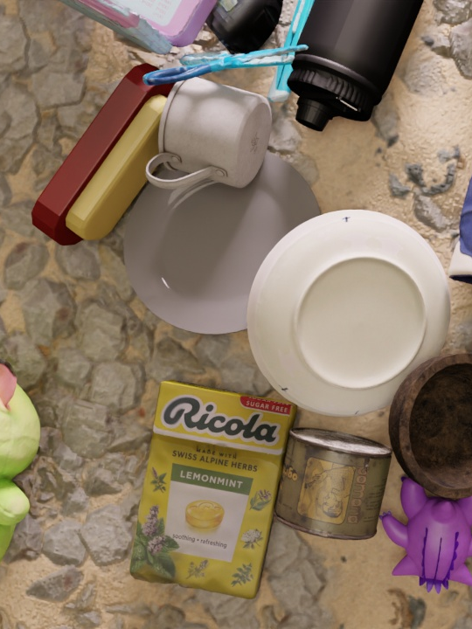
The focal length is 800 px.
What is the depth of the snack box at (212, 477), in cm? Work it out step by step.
Opposite edges: (228, 391), (192, 588)
Real size parallel to the image plane ≈ 17.7 cm
Size in the image = √((228 − 192)² + (588 − 391)²) = 200 px
Depth = focal length × real size / size in the image = 800 × 17.7 / 200 = 70.8 cm
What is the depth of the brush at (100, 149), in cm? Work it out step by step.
Opposite edges: (152, 65), (51, 239)
Real size parallel to the image plane ≈ 17.5 cm
Size in the image = √((152 − 51)² + (239 − 65)²) = 201 px
Depth = focal length × real size / size in the image = 800 × 17.5 / 201 = 69.7 cm
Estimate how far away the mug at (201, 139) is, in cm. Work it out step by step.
Opposite edges: (158, 132), (270, 132)
Real size parallel to the image plane ≈ 9.5 cm
Size in the image = 270 − 158 = 112 px
Depth = focal length × real size / size in the image = 800 × 9.5 / 112 = 67.9 cm
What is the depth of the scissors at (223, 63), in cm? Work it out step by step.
Opposite edges: (144, 74), (307, 48)
Real size parallel to the image plane ≈ 13.2 cm
Size in the image = √((307 − 144)² + (74 − 48)²) = 165 px
Depth = focal length × real size / size in the image = 800 × 13.2 / 165 = 64.0 cm
